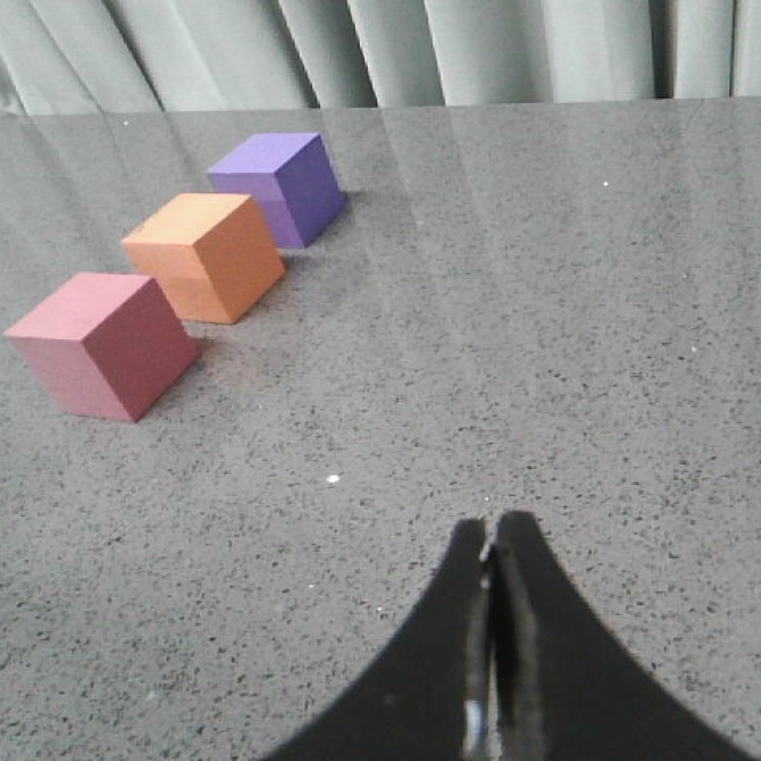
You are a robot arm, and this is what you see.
Do you know how wide the pink cube @ (108,344) is? Roughly 82 mm.
Looking at this photo, what's the depth of the pink cube @ (108,344)? Roughly 419 mm.
Estimate, in the real 3D scene, the distance from the orange cube @ (206,246) to the pink cube @ (108,344). Roughly 87 mm.
